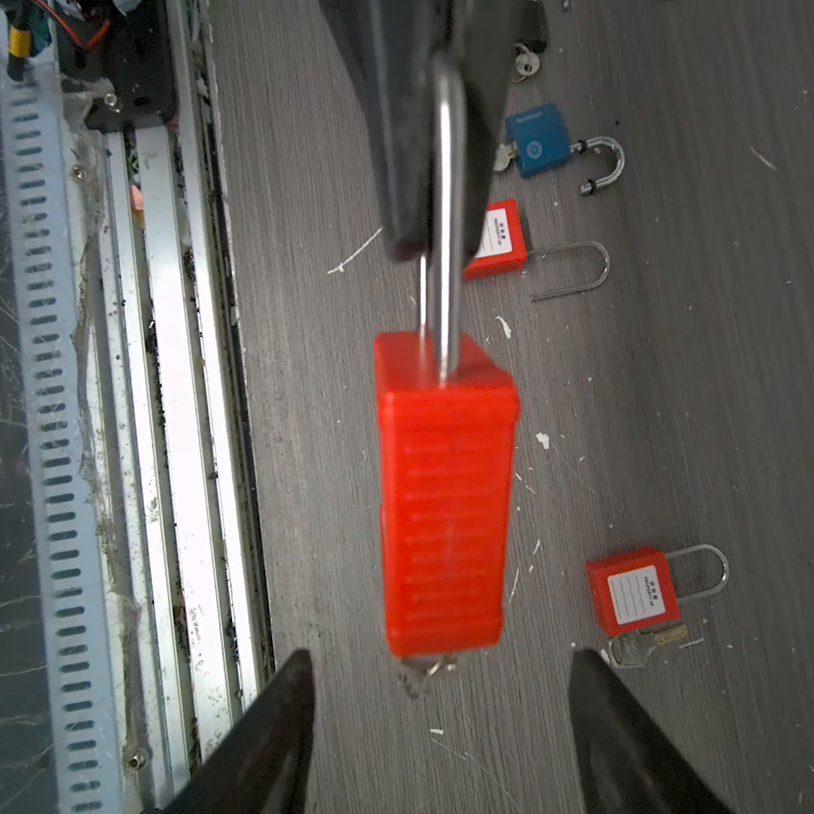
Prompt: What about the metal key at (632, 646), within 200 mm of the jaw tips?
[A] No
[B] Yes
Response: [A] No

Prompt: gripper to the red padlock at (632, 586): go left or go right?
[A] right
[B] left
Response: [A] right

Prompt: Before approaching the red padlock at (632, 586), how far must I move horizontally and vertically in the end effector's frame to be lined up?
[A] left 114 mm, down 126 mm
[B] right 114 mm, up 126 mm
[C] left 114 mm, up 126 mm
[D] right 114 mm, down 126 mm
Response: [D] right 114 mm, down 126 mm

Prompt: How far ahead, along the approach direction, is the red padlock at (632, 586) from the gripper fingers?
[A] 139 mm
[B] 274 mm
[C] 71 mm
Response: [A] 139 mm

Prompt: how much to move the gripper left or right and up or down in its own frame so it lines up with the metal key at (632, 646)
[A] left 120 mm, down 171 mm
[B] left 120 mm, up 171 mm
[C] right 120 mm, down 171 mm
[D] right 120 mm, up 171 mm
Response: [C] right 120 mm, down 171 mm

